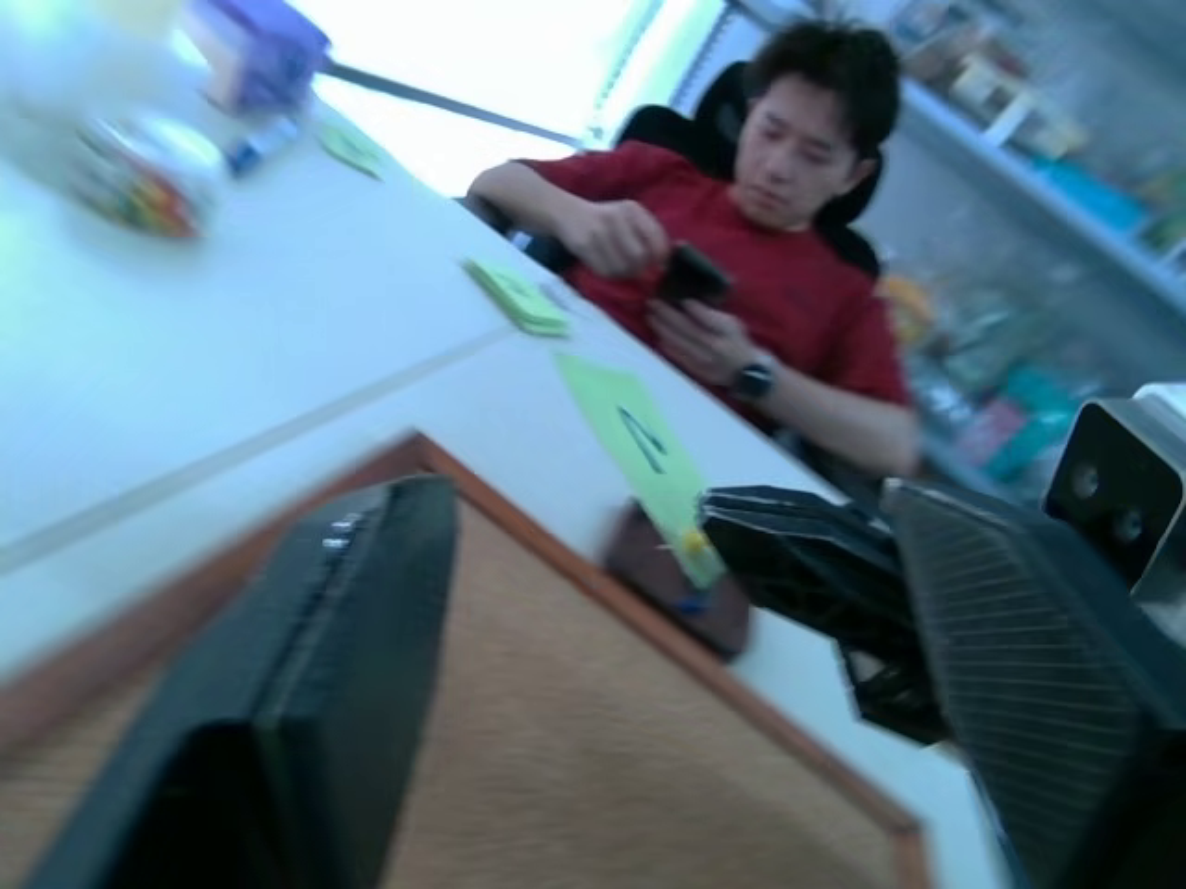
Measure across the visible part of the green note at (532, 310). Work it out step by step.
Physical size ≈ 8.2 cm
Edge pixels: (488, 265), (558, 336)
Apparent size = sqrt((558 - 488)^2 + (336 - 265)^2) = 100 px
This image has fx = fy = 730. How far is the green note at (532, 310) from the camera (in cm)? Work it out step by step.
Depth = focal length * physical size / apparent size = 730 * 8.2 / 100 = 59.9 cm
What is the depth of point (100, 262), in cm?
32.4
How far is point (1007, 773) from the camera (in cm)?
7.4
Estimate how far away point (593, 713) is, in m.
0.27
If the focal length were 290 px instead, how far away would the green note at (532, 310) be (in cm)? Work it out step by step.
Depth = focal length * physical size / apparent size = 290 * 8.2 / 100 = 23.8 cm
